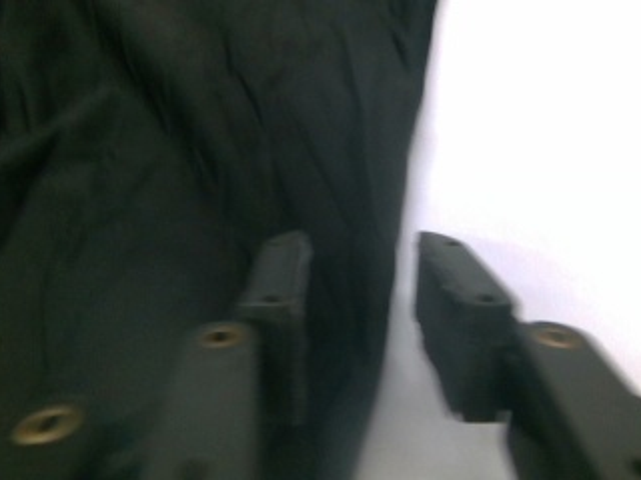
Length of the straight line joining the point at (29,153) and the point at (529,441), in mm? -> Roughly 192 mm in a straight line.
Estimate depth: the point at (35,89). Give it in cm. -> Depth: 18.8 cm.
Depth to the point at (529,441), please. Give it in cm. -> 6.2 cm from the camera.
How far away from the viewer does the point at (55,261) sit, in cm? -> Roughly 14.3 cm from the viewpoint.
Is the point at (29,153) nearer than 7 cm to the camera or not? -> No.
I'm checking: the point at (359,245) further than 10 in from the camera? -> No.
